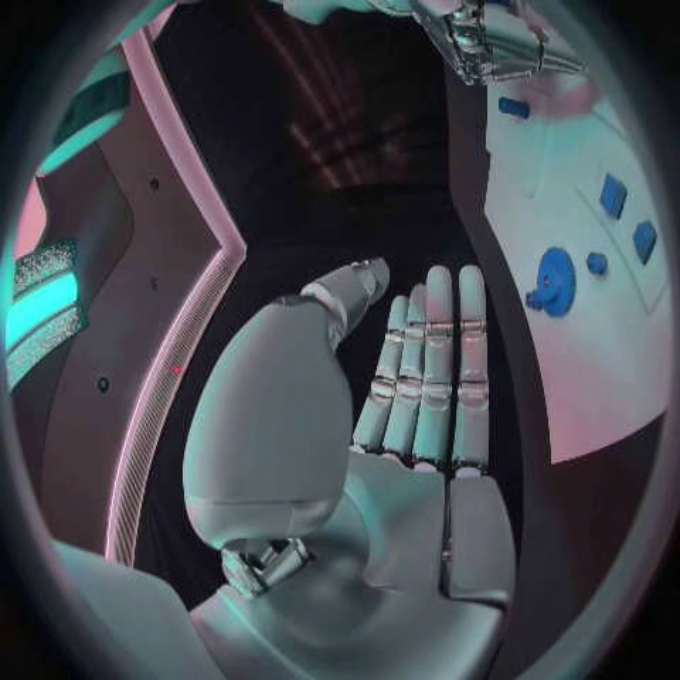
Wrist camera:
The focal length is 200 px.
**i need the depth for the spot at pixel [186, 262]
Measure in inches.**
Maybe 47.3 in.

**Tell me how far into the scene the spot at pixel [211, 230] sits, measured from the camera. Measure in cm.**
140.4 cm.

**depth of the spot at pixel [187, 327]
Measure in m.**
It's about 1.136 m away.

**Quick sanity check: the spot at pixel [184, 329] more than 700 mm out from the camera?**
yes

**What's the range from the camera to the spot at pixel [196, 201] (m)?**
Roughly 1.238 m from the viewpoint.

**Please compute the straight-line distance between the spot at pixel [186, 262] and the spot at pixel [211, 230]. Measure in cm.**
The distance is about 36.9 cm.

